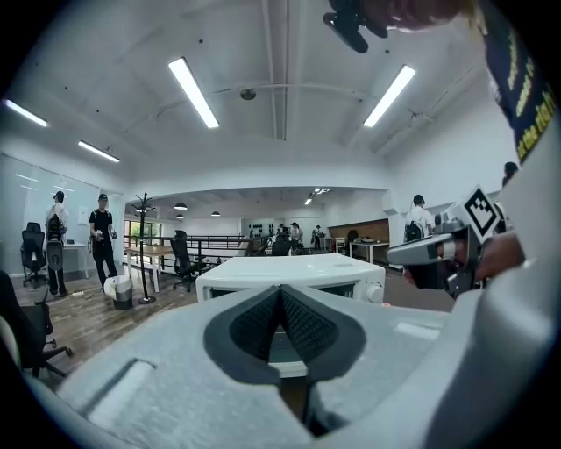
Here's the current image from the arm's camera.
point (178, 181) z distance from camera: 2.88 m
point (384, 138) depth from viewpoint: 2.47 m
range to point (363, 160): 2.91 m
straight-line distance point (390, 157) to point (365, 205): 1.81 m
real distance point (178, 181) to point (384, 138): 5.34 m
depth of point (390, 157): 2.78 m
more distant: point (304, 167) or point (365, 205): point (365, 205)
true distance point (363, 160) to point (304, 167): 1.62 m
